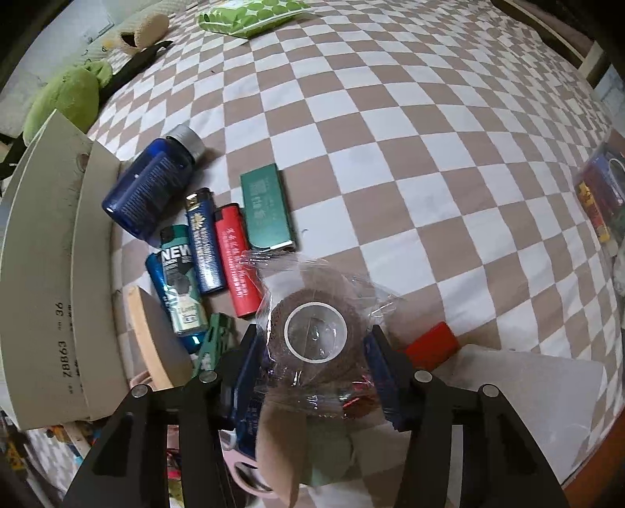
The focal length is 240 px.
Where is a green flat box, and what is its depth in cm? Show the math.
Location: (268, 213)
Endpoints: (243, 216), (288, 206)
Size in pixels = sqrt((288 - 243)^2 + (216 - 206)^2) = 46 px
True size ≈ 3.1 cm
Depth = focal length * true size / size in pixels = 240 * 3.1 / 46 = 16.2 cm
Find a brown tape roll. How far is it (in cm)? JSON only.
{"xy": [315, 327], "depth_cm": 11.1}
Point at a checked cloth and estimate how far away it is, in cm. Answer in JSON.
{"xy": [391, 156], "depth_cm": 16.1}
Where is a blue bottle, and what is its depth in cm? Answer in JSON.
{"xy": [150, 188], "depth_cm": 13.7}
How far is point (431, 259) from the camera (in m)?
0.143
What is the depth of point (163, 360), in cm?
11.8
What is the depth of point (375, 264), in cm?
14.6
